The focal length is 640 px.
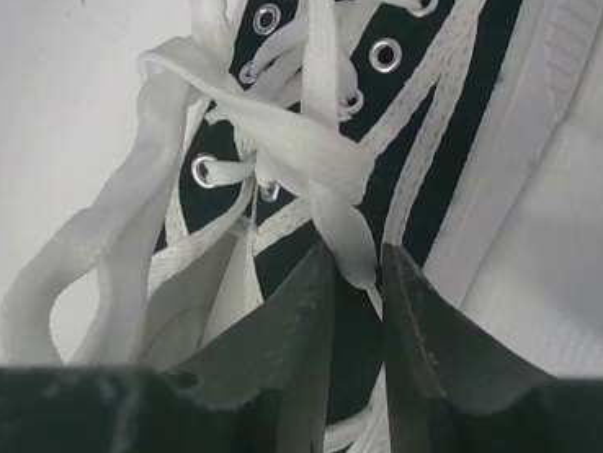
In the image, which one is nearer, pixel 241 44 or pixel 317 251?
pixel 317 251

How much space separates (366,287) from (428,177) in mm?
31

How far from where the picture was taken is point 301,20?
0.160 metres

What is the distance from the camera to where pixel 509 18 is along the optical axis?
0.144 meters

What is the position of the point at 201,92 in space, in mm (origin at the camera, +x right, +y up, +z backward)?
(-20, 27, -129)

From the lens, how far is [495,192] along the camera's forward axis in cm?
16.4

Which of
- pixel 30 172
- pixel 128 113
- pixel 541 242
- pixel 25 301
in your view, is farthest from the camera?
pixel 30 172

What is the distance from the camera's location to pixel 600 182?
16.7 centimetres

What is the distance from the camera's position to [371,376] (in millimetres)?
169

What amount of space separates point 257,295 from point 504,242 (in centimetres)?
7.8

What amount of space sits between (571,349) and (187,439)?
0.524ft

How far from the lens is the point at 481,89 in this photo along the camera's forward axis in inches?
5.82

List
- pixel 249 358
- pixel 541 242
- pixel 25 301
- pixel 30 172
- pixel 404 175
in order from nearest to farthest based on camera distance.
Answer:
1. pixel 249 358
2. pixel 25 301
3. pixel 404 175
4. pixel 541 242
5. pixel 30 172

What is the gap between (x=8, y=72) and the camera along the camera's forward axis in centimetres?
36.1

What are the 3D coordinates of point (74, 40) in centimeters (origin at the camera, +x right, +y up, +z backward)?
(-11.1, 9.2, -32.0)

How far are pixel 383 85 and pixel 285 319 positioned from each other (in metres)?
0.078

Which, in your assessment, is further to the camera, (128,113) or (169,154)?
(128,113)

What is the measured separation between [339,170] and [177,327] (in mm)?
86

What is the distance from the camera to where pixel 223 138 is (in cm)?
15.7

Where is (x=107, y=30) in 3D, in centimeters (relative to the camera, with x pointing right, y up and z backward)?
(-9.1, 9.2, -30.3)

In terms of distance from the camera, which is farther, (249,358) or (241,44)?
(241,44)

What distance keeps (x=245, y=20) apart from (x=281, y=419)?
13.6cm

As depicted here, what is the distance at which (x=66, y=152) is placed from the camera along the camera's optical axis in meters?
0.329
